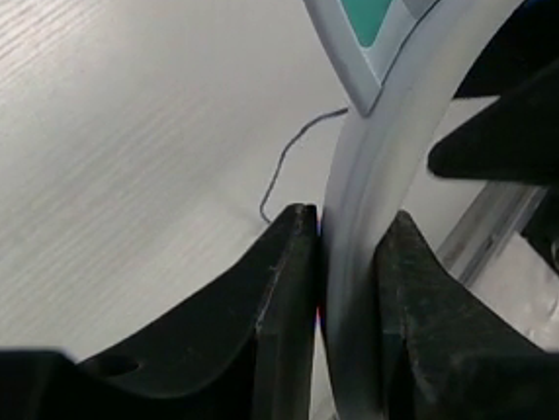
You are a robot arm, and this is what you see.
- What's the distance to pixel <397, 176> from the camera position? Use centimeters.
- 11.9 centimeters
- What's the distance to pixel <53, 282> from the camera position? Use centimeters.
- 40.2 centimeters
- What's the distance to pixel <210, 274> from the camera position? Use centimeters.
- 43.6 centimeters
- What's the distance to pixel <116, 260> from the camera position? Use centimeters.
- 41.7 centimeters
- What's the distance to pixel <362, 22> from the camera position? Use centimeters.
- 11.3 centimeters
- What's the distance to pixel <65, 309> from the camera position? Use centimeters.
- 40.2 centimeters
